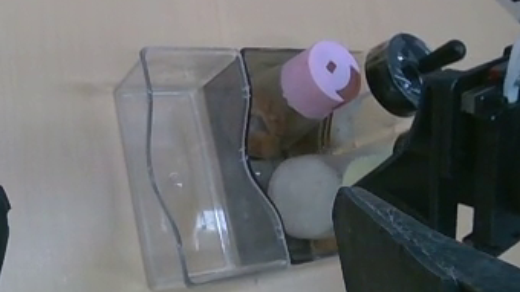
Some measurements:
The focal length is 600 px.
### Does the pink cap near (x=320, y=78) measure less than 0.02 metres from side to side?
No.

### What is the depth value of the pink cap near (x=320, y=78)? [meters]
About 0.406 metres from the camera.

